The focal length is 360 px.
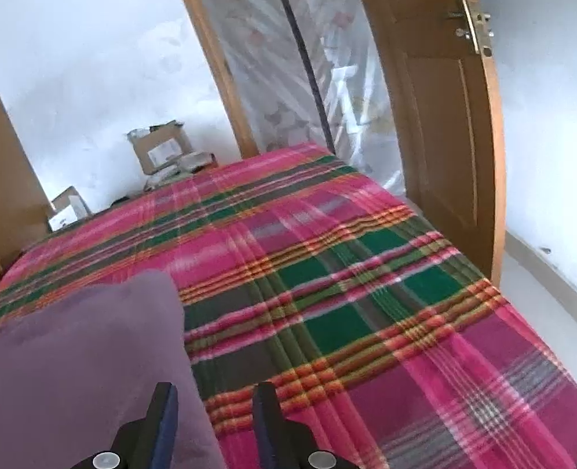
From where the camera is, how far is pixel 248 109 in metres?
1.765

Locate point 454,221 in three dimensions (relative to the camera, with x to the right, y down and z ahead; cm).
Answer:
(68.5, -7.9, 136.0)

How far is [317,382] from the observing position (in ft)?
0.630

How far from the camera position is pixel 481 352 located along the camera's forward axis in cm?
18.1

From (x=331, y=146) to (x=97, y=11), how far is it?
136.2cm

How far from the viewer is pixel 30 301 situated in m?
0.394

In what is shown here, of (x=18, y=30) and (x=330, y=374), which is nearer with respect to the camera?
(x=330, y=374)

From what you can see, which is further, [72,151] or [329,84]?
[329,84]

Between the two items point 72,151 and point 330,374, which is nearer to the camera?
point 330,374

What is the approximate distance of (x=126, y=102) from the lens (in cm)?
138.1

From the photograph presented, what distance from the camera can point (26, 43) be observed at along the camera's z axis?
1140 millimetres

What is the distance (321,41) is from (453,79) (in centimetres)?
90.9

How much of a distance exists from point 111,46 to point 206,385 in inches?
61.66

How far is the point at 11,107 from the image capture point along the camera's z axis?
1.245 meters

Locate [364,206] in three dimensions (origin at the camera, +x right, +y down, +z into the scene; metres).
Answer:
(0.082, -0.032, 0.379)

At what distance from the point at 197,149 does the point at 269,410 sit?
1542 millimetres

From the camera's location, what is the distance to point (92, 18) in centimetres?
118.6
